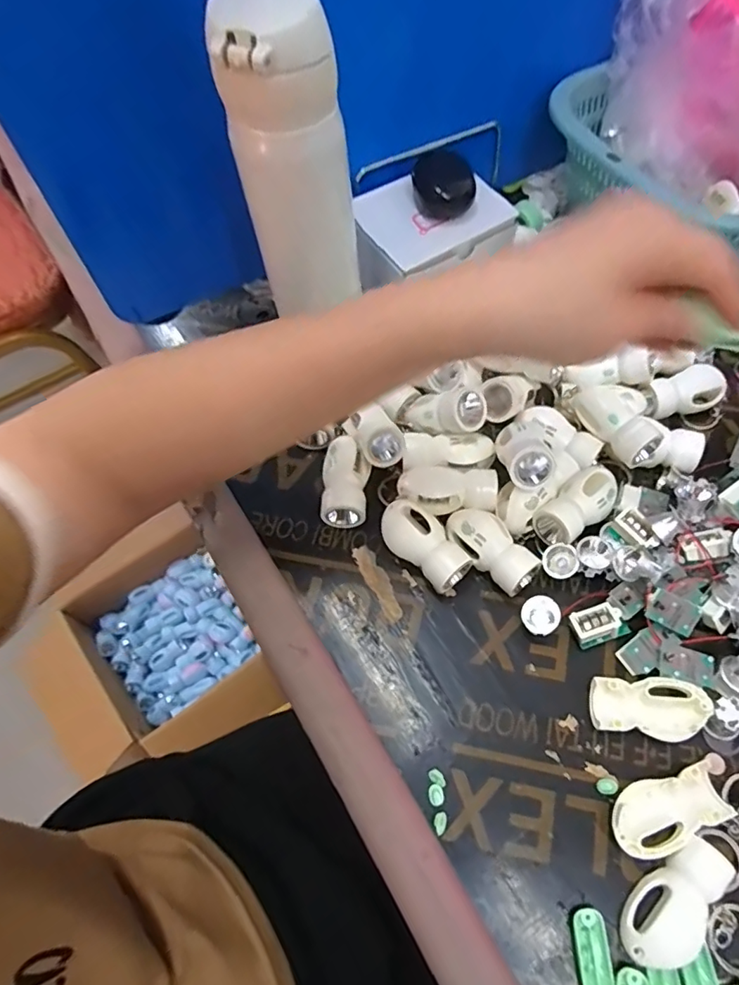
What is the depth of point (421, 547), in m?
0.338
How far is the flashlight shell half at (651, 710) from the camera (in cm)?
31.3
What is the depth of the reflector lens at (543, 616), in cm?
33.6
